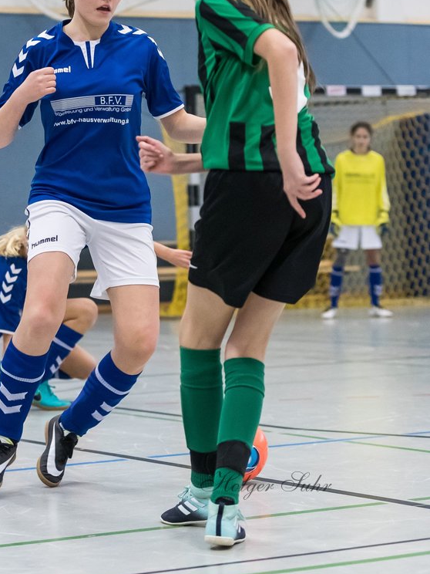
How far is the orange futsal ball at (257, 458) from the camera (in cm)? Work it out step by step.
Edge pixels: (259, 427), (244, 483)
Actual size ≈ 17.2 cm
Apparent size = √((259 − 244)² + (483 − 427)²) = 58 px
Focal length ≈ 1300 px
Distance from the camera = focal length × actual size ÷ apparent size = 1300 × 17.2 ÷ 58 = 385.5 cm
